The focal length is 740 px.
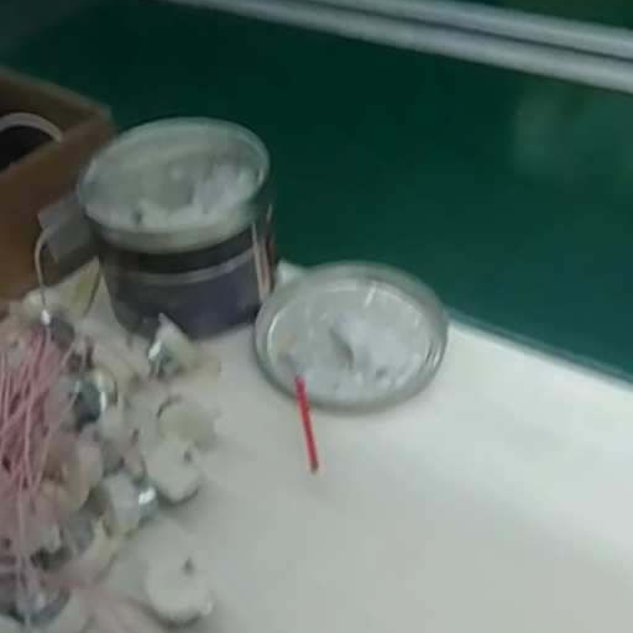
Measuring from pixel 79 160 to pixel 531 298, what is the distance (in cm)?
140.2

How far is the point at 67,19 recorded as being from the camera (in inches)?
38.81

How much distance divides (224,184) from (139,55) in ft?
2.130

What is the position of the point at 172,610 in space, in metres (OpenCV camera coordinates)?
(-0.072, 0.146, 0.361)

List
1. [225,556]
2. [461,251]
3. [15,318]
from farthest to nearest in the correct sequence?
[461,251] → [15,318] → [225,556]

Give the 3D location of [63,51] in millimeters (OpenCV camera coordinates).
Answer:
(-348, -364, 1013)

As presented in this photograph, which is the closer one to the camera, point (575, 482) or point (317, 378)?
point (575, 482)

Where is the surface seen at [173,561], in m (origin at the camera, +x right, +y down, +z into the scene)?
(-0.073, 0.125, 0.368)

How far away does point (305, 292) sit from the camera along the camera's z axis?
0.542m

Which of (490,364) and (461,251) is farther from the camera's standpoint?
(461,251)

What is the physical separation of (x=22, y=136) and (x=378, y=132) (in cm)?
92.8

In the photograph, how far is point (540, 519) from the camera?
16.13 inches

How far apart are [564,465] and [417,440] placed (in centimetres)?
8.7

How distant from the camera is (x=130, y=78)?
1.121 m

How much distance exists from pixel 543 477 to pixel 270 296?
22.6 cm

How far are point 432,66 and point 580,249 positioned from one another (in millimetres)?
586

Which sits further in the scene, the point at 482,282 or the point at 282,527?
the point at 482,282

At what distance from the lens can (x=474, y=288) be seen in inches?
67.18

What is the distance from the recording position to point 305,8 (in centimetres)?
100.3

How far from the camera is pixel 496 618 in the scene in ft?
1.218

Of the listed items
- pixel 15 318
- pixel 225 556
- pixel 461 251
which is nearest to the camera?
pixel 225 556

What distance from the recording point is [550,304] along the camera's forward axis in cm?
175.1

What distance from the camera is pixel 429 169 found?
1.538 metres
